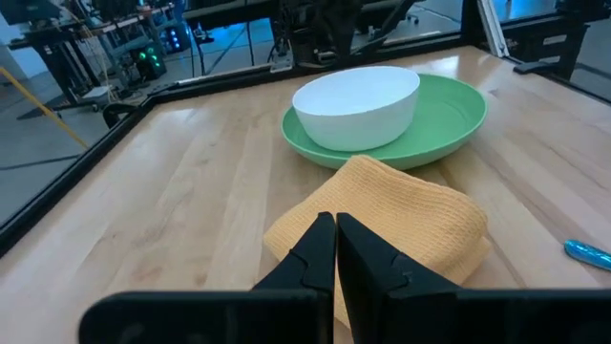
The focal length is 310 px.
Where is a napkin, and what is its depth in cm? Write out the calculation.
Pixel: (401, 215)
Edge pixels: (299, 204), (486, 229)
Span in the image = √((486 - 299)² + (229 - 204)²) = 189 px
Real span ≈ 13.9 cm
Distance from the camera = focal length × real span / span in the image = 310 × 13.9 / 189 = 22.8 cm
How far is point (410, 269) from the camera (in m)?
0.066
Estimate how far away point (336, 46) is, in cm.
50.9
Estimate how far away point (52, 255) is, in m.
0.325
